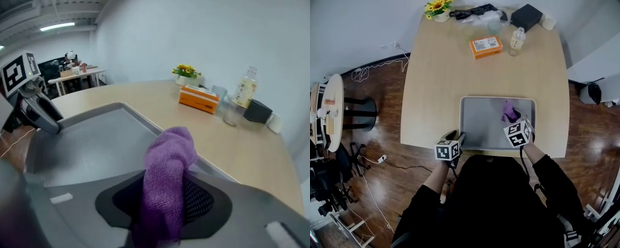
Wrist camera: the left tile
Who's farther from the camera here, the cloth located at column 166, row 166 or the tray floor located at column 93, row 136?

Comparing the tray floor located at column 93, row 136 and the cloth located at column 166, row 166, the more distant object is the tray floor.

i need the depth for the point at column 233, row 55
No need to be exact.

The estimated depth of the point at column 233, row 55 from the camera is 0.42 m.

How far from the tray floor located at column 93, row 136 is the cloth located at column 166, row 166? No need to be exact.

Between the cloth located at column 166, row 166 and the tray floor located at column 93, row 136, the distance is 0.17 m.

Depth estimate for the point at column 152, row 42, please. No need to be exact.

The camera is separated from the point at column 152, row 42 by 0.93 m.

